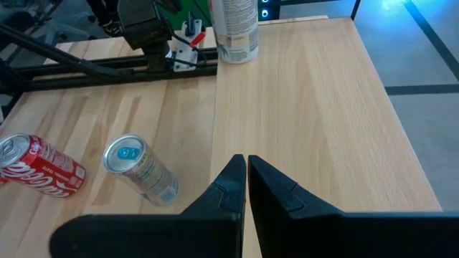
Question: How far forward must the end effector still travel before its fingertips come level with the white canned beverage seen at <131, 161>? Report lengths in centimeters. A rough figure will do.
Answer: 14 cm

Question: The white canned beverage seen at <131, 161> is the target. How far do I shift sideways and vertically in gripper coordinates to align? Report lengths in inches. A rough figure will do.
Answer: 5 in to the left, then 3 in down

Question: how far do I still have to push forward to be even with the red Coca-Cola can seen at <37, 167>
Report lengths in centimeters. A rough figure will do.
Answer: 19 cm

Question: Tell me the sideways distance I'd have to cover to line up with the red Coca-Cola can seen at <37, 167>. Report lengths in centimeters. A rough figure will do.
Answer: 28 cm to the left

